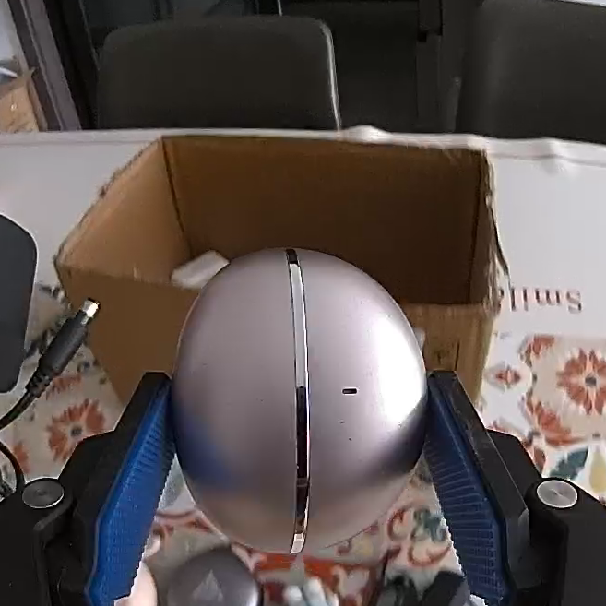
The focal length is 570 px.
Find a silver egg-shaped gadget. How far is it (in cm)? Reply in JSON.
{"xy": [297, 384], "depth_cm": 9.8}
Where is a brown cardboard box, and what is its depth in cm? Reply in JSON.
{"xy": [409, 213], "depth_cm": 38.5}
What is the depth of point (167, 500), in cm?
34.2
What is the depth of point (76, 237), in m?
0.320
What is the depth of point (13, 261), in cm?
15.6
